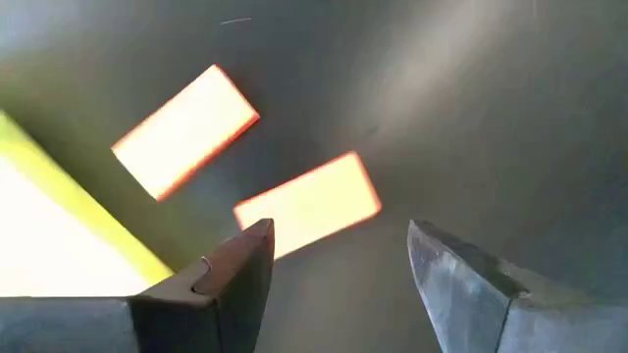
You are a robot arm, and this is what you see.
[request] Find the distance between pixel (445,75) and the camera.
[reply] 15.6 cm
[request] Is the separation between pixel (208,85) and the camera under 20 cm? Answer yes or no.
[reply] yes
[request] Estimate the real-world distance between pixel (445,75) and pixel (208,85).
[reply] 11.2 cm
